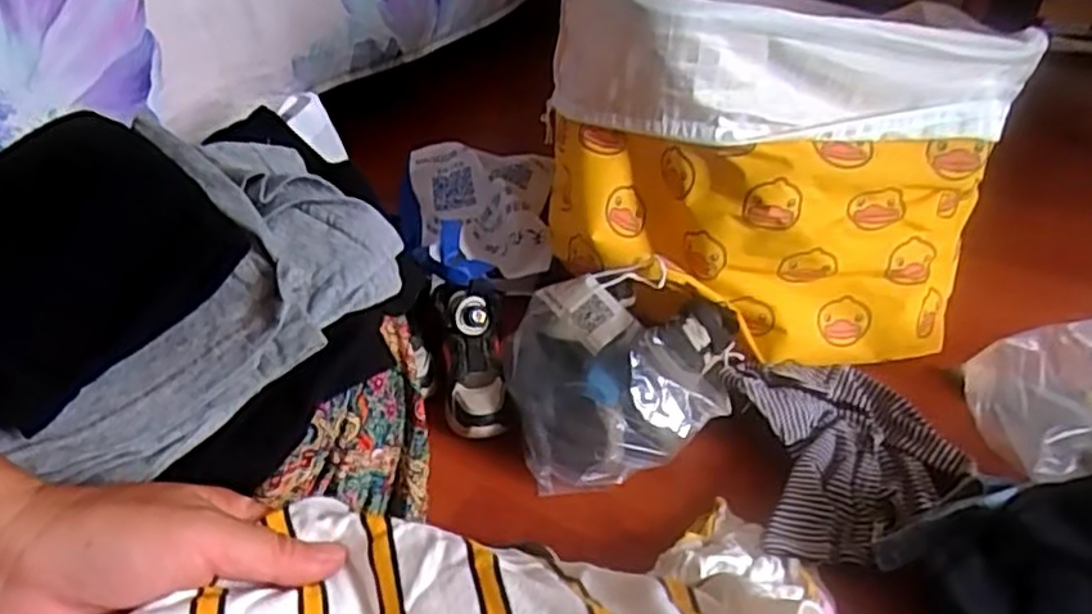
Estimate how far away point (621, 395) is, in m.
0.830
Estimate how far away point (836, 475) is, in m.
0.828
